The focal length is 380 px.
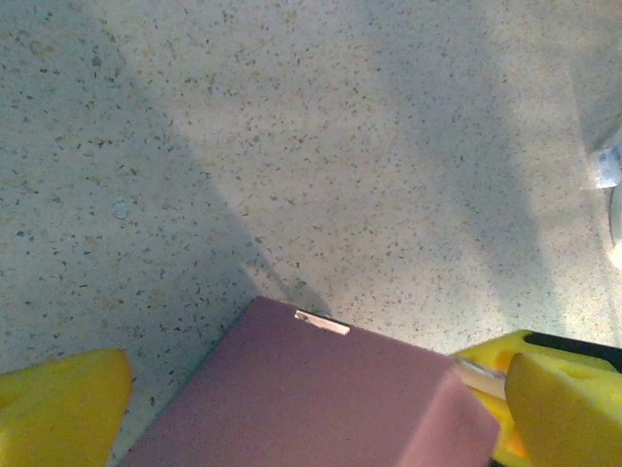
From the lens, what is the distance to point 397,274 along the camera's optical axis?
268 millimetres

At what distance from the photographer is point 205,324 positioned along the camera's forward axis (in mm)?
199

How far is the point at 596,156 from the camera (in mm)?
412

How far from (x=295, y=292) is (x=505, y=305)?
0.683 feet

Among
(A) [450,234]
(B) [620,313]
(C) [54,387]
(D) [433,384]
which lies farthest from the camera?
(B) [620,313]

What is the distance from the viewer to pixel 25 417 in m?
0.06

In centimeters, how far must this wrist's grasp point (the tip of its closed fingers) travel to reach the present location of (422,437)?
2.9

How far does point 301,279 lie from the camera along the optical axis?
0.23 m

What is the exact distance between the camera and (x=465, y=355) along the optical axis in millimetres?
144

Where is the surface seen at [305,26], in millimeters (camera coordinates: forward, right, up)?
(238, -3, 131)

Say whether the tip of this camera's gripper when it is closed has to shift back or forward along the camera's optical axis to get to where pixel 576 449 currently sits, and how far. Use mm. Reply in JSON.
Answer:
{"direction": "back", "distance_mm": 24}

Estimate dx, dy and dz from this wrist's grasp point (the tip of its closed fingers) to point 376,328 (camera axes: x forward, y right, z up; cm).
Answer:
(16.3, 4.3, -3.0)

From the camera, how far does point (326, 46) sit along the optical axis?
246 mm

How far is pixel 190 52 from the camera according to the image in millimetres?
201

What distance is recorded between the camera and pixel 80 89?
17.5cm

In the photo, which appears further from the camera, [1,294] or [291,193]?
[291,193]

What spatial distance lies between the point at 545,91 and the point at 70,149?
1.368ft

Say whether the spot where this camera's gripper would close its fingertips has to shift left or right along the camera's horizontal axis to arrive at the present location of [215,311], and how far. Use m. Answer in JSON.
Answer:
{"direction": "left", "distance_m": 0.052}

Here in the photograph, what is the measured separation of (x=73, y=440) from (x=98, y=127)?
148 millimetres

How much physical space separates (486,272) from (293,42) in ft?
0.77

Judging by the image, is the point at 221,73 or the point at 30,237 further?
the point at 221,73

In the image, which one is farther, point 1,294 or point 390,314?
point 390,314

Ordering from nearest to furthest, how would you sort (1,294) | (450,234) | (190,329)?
(1,294) → (190,329) → (450,234)

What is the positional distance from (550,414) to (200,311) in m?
0.16

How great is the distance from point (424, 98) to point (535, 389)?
0.826 feet

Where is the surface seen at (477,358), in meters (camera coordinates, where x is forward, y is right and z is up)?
(0.141, 0.063, -0.047)

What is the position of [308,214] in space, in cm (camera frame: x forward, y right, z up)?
(23.3, -0.1, 1.1)
